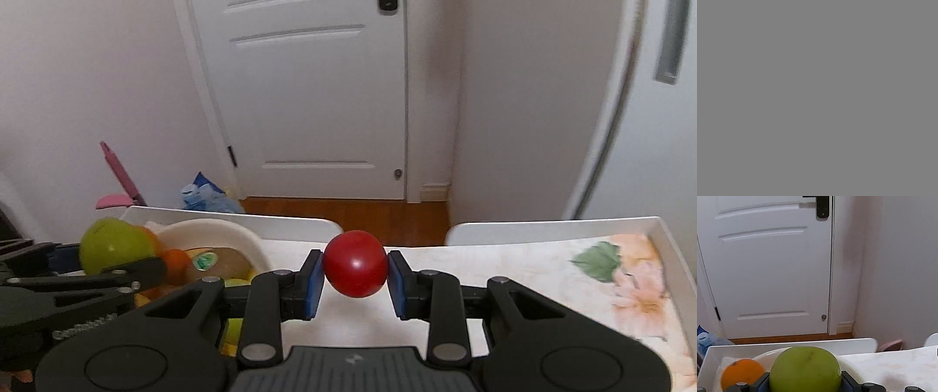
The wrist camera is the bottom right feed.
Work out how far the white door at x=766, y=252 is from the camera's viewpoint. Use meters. Around 1.100 m.
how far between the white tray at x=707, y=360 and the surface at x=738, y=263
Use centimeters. roughly 93.9 cm
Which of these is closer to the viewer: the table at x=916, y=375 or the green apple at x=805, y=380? The green apple is closer.
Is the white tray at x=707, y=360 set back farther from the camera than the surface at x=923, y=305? no
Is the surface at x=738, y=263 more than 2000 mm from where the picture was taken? no
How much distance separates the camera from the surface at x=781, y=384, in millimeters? Estimated at 112 mm.
